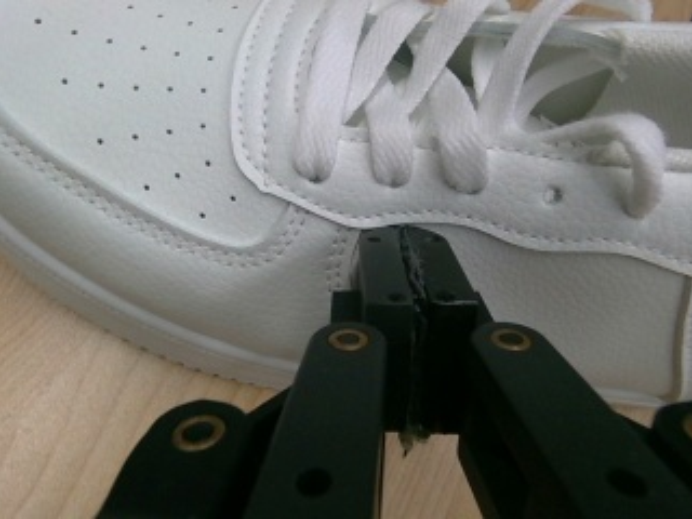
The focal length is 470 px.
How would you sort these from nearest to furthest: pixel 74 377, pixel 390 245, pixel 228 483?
pixel 228 483
pixel 390 245
pixel 74 377

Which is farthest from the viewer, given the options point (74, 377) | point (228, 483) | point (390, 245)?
point (74, 377)

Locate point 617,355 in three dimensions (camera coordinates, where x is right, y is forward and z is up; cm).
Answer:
(6.8, 11.7, -2.4)

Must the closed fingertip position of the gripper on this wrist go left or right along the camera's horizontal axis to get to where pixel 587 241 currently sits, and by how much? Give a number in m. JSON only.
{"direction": "right", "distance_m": 0.041}

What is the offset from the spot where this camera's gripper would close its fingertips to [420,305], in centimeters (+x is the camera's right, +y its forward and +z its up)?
(0.2, -2.9, -0.6)

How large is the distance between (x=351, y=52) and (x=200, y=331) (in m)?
0.078

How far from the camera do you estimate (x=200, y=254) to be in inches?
4.44

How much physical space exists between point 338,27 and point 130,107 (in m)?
0.049

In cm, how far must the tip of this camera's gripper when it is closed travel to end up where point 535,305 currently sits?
3.5

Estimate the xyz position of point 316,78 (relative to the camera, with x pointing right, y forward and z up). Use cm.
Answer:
(-0.6, 10.2, 3.9)

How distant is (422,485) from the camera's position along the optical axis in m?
0.148

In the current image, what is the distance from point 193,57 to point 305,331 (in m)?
0.076

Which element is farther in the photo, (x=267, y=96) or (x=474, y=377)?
(x=267, y=96)

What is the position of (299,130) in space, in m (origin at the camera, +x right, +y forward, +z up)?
(-0.010, 0.103, 0.028)

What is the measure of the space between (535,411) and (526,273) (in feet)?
0.186

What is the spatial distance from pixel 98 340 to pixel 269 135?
81 mm

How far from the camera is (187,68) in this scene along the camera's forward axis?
0.121m

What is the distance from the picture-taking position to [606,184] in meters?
0.099

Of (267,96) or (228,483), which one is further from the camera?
(267,96)

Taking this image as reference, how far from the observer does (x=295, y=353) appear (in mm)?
116

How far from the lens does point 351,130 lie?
0.104 metres

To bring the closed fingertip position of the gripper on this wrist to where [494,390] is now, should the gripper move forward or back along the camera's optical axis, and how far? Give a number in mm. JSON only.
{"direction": "back", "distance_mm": 49}

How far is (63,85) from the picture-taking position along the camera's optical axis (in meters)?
0.112

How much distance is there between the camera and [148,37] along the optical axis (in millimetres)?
122

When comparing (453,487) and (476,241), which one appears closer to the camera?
(476,241)

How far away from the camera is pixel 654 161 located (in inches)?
3.65

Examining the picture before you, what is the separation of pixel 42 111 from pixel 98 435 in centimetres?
8.5
